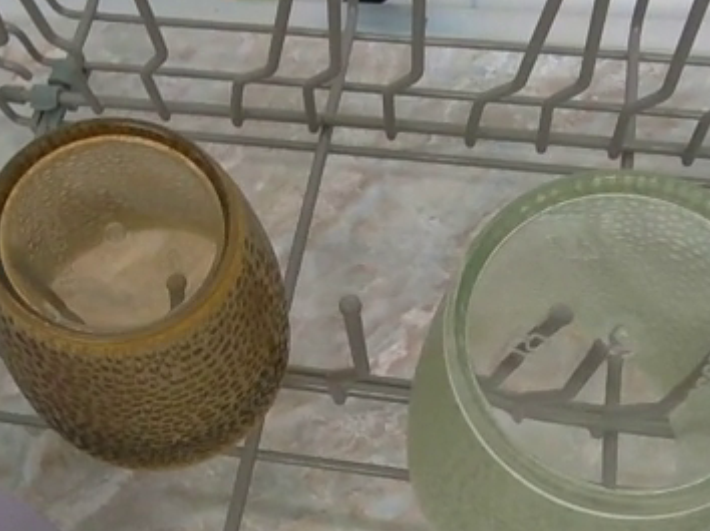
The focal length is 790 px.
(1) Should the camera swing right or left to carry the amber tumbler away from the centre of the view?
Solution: Right
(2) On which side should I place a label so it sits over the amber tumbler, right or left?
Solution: Left
